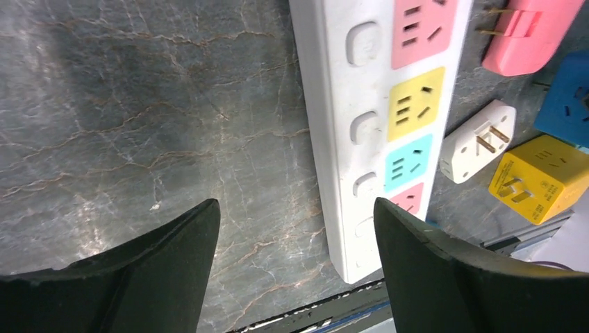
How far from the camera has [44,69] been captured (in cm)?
10.4

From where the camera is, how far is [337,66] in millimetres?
121

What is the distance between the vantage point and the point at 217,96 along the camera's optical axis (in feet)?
0.452

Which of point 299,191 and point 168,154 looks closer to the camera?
point 168,154

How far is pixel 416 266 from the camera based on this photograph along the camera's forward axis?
97 millimetres

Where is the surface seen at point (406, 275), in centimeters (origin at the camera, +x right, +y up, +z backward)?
(3.8, -3.8, -10.5)

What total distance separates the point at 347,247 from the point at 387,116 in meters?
0.103

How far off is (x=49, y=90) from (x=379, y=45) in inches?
4.98

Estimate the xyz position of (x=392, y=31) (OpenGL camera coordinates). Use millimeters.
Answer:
(38, 56, -122)

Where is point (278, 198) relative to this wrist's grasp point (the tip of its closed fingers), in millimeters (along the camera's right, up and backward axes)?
(-11, -1, -46)

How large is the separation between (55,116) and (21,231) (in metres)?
0.061

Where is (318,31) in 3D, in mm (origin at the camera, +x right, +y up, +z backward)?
(7, 51, -112)

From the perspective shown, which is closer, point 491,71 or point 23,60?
point 23,60

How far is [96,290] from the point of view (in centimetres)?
5.7

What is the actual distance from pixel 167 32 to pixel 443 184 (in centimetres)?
26.5

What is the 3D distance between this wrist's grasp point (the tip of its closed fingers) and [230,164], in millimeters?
43

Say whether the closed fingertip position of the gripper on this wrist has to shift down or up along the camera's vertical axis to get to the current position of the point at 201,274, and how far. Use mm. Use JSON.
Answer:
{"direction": "down", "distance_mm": 24}

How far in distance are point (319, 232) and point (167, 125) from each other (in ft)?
0.479

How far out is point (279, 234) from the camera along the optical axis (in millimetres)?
217

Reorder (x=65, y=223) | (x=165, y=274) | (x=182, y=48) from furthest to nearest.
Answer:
(x=65, y=223) > (x=182, y=48) > (x=165, y=274)

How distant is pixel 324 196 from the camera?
0.196 metres

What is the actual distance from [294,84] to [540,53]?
0.179 m

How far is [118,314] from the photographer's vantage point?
0.064m

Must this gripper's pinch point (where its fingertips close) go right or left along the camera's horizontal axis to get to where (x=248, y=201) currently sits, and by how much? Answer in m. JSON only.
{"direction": "left", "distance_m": 0.029}

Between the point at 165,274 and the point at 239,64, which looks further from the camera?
the point at 239,64

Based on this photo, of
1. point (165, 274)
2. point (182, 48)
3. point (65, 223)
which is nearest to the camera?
point (165, 274)

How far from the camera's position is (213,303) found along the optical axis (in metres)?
0.231
